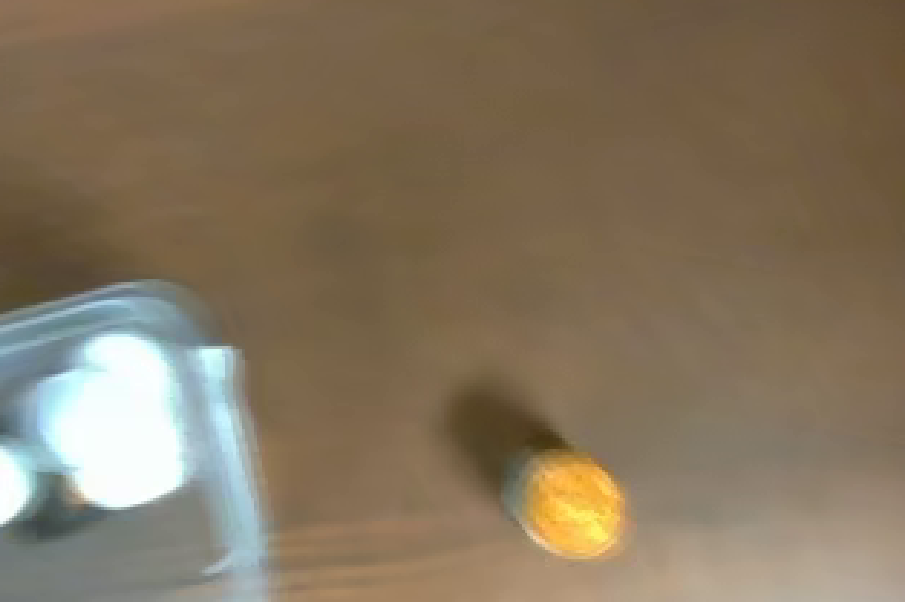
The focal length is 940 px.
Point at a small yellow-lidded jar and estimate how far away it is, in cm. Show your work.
Location: (563, 493)
Endpoints: (533, 539), (605, 468)
Size in the image = √((605 - 533)² + (539 - 468)²) = 101 px
Physical size ≈ 4.0 cm
Distance from the camera = focal length × physical size / size in the image = 940 × 4.0 / 101 = 37.2 cm
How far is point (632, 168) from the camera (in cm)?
42.3
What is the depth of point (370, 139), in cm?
42.2
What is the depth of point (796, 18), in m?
0.42
